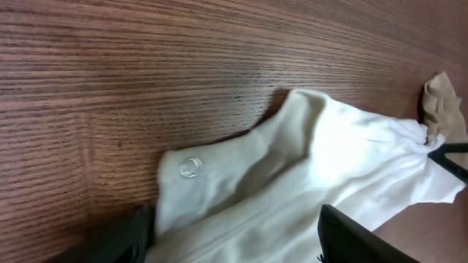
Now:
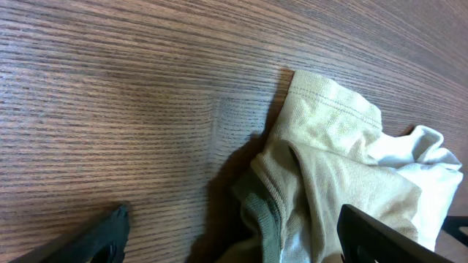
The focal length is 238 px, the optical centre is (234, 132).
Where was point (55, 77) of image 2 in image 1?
out of view
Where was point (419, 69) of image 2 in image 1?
[337, 28]
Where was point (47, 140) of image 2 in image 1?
out of view
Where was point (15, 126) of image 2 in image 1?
out of view
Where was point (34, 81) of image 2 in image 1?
out of view
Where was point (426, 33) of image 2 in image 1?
out of view
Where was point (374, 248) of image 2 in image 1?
on the gripper
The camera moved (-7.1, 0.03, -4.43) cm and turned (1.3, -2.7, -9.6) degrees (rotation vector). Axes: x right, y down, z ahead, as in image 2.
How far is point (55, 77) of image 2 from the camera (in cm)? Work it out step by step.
In image 1: out of view, so can't triangulate
Depth: about 7.9 cm
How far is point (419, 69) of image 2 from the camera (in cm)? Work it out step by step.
In image 1: (337, 28)
Lens distortion: small
Without the rotation = (337, 28) rotated by (-1.3, 2.7, 9.6) degrees = (365, 52)
Shift in x = 365 - 419 = -54 px
Pixels from centre = 365 - 234 = 131 px
Depth = (focal length * move right - pixels from centre * move ahead) / shift = (238 * (-7.1) - 131 * (-4.43)) / (-54) = (-1689.8 - (-580.33)) / (-54) = -1109.47 / (-54) = 20.5 cm
